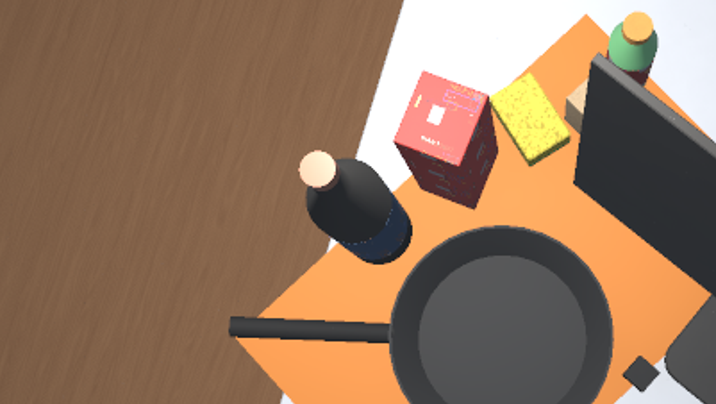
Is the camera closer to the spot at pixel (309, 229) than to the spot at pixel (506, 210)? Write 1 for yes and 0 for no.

0

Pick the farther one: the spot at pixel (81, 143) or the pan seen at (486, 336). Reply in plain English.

The spot at pixel (81, 143) sits farther back.

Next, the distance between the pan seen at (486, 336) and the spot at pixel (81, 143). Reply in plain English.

They're about 1.08 m apart.

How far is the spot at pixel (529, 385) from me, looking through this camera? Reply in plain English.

Roughly 1.03 m from the viewpoint.

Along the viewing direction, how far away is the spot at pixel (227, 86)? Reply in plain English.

Approximately 1.85 m.

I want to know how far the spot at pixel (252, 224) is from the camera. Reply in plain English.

That's 1.79 m.

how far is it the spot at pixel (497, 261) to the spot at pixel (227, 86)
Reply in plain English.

Straight line: 0.92 m.

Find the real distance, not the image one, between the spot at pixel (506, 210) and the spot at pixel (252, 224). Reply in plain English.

Approximately 0.80 m.

